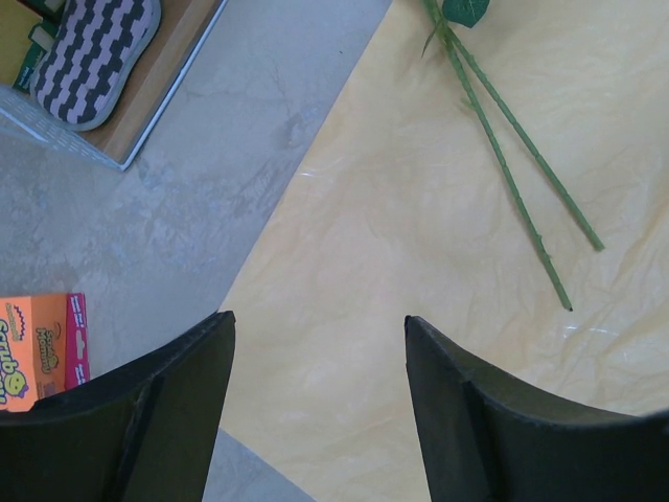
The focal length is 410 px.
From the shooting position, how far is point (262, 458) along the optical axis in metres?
0.359

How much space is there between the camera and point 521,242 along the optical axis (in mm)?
328

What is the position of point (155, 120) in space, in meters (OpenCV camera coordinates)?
(-0.175, -0.125, 0.379)

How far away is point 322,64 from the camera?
0.359m

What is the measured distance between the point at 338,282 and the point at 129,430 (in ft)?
0.922

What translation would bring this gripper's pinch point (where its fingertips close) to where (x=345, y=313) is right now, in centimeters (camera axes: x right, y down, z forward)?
(1.2, 2.6, 20.1)

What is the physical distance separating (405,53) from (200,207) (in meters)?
0.226

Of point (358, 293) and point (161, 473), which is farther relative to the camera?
point (358, 293)

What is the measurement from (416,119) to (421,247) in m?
0.108

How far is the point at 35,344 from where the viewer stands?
1.172 feet

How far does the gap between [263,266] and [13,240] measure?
0.879 ft

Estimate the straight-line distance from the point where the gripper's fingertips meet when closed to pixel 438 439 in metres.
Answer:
0.062

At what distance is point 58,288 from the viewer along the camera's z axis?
39.7 cm

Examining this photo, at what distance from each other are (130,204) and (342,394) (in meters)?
0.266

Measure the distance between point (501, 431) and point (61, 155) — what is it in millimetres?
470

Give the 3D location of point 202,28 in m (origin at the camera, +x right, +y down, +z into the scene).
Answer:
(-0.128, -0.207, 0.370)

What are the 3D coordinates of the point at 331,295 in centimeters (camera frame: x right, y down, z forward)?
(-0.8, 3.5, 35.2)

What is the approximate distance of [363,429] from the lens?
34.5 cm

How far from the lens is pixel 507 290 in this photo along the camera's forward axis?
0.329 metres

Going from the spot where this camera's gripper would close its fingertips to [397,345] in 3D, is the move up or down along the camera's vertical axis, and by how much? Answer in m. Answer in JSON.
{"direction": "down", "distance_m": 0.052}

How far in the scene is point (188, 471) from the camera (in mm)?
101

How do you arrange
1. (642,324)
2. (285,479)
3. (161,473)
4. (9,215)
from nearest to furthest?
(161,473) → (642,324) → (285,479) → (9,215)

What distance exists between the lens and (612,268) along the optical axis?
1.040ft

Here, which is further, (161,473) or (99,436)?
(161,473)

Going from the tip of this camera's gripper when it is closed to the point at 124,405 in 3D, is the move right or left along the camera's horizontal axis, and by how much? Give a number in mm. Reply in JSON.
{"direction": "left", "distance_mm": 30}

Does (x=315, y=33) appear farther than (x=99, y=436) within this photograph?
Yes

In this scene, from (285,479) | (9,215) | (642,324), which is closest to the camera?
(642,324)
